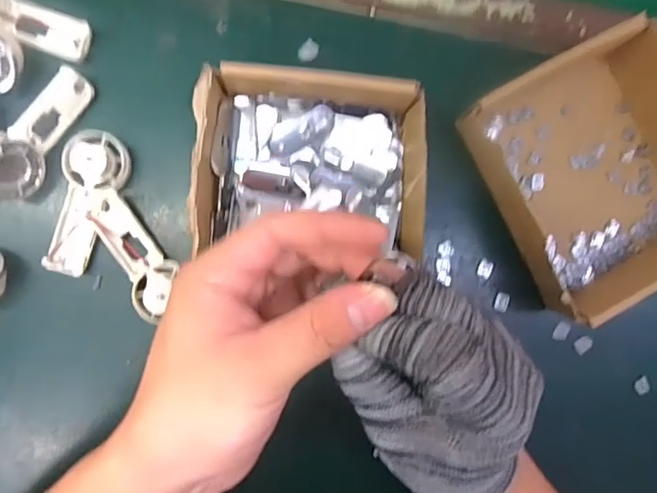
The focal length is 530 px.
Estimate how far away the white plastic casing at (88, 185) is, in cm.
34.6
